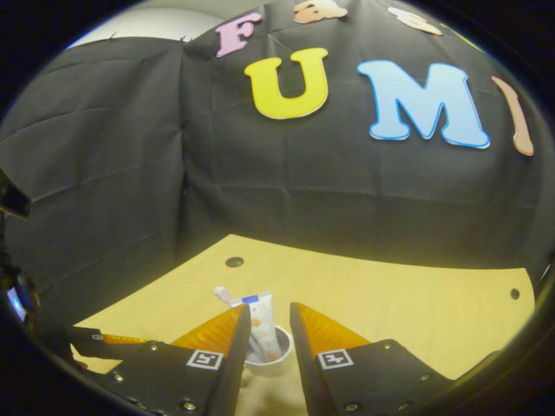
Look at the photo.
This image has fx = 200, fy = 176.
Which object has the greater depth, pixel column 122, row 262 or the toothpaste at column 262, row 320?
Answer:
pixel column 122, row 262
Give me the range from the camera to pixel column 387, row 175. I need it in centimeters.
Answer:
about 49.3 centimeters
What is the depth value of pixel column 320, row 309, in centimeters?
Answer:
about 32.9 centimeters
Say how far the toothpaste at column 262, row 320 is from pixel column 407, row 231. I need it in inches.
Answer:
about 20.4 inches
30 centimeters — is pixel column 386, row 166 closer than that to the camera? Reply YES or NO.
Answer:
NO
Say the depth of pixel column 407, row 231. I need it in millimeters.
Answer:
about 496 millimeters
